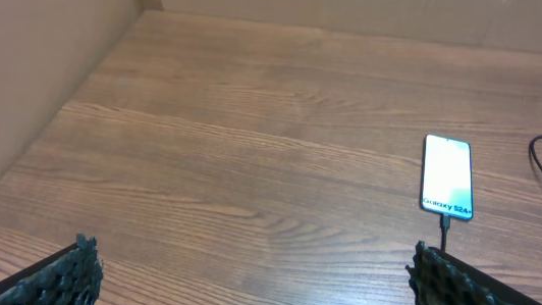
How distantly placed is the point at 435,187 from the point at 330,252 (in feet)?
0.698

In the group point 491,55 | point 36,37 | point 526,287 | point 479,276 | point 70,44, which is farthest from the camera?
point 491,55

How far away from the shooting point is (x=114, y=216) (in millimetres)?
518

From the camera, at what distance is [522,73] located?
73.0 cm

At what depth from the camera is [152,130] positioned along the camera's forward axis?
628mm

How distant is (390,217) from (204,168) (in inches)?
12.38

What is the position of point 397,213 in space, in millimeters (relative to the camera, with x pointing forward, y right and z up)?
(527, 198, -95)

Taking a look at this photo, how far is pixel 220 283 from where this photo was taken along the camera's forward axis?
46.1 centimetres

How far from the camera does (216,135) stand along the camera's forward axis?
0.620 m

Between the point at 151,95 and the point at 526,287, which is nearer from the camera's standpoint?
the point at 526,287

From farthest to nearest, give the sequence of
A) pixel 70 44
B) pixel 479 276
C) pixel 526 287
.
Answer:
pixel 70 44 > pixel 526 287 > pixel 479 276

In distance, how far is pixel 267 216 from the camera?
522 mm

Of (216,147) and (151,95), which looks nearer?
(216,147)

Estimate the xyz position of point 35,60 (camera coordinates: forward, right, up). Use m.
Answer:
(0.590, -0.439, 0.171)

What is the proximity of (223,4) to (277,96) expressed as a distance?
0.340 m

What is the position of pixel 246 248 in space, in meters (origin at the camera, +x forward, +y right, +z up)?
(0.491, -0.037, -0.141)

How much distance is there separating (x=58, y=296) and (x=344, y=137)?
22.73 inches

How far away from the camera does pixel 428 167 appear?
0.575m

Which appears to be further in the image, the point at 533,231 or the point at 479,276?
the point at 533,231

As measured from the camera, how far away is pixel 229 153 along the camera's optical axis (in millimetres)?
595

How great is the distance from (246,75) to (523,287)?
0.589m

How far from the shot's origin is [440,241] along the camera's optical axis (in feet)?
1.643

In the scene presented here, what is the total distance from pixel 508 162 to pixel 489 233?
0.155 m
